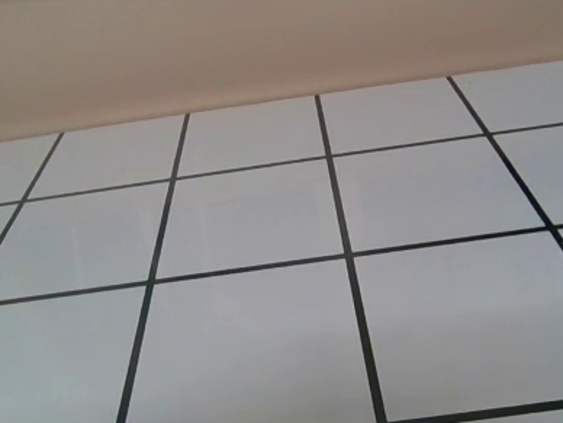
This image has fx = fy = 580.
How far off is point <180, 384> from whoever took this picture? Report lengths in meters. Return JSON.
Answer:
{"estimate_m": 0.229}
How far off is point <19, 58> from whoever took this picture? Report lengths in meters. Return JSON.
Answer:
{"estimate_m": 0.468}
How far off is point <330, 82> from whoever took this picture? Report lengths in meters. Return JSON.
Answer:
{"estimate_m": 0.478}
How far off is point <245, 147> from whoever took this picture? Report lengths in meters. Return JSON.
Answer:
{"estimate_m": 0.391}
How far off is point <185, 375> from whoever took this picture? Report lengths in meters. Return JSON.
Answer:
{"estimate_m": 0.233}
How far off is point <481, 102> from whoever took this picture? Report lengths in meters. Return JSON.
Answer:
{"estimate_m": 0.396}
